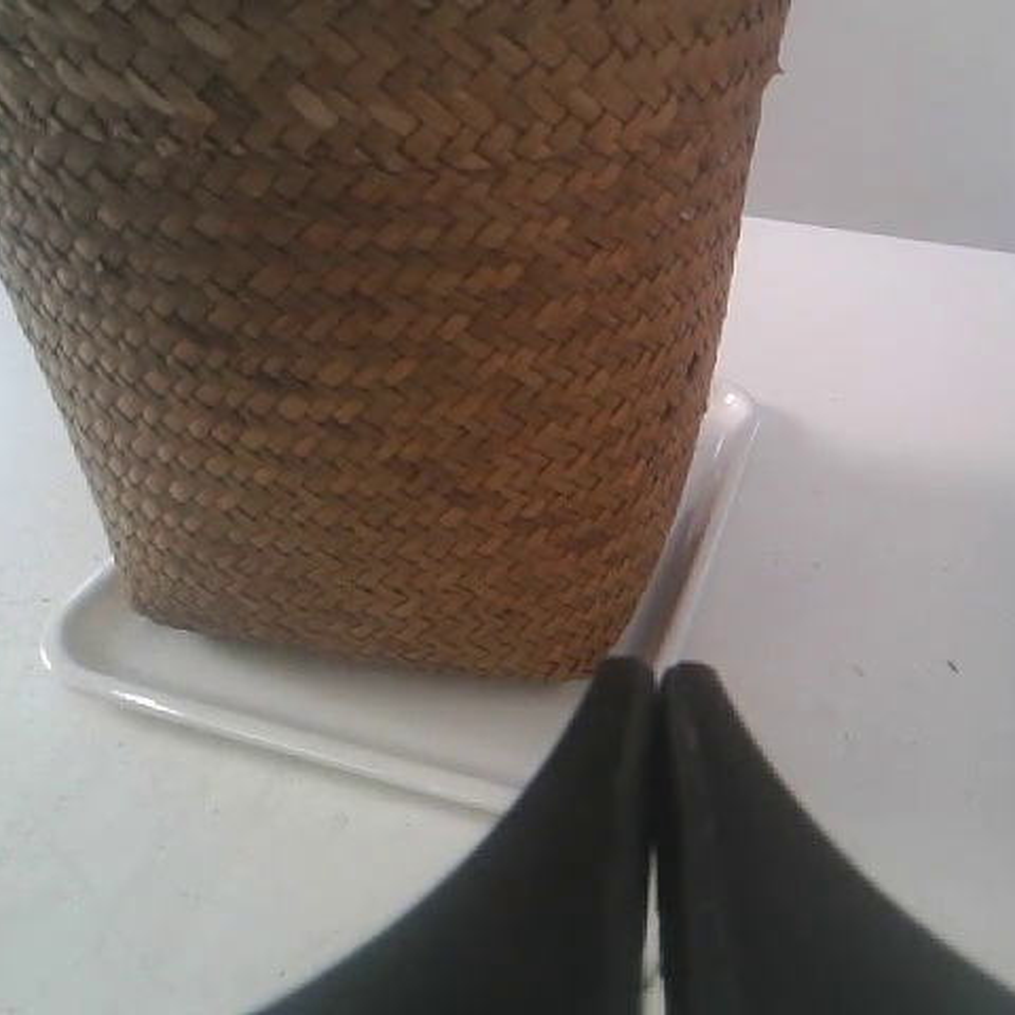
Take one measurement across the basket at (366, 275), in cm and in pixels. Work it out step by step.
Actual size ≈ 18.3 cm
Opposite edges: (30, 339), (717, 339)
Apparent size = 717 - 30 = 687 px
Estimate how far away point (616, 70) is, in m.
0.219
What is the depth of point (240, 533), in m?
0.286
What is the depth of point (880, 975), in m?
0.064
